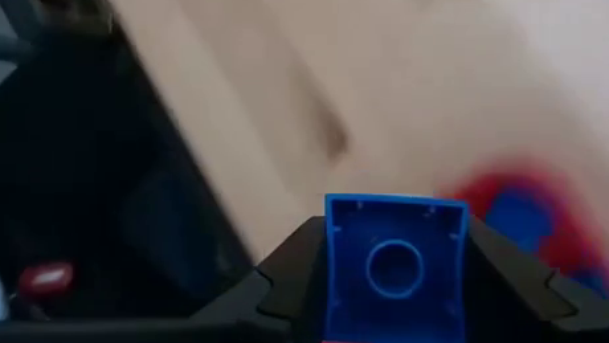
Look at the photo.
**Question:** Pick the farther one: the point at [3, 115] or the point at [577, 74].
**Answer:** The point at [3, 115]

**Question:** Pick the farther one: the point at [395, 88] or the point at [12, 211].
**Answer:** The point at [12, 211]

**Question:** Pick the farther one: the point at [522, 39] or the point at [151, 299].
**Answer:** The point at [151, 299]

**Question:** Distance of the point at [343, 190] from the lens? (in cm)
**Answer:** 22.6 cm

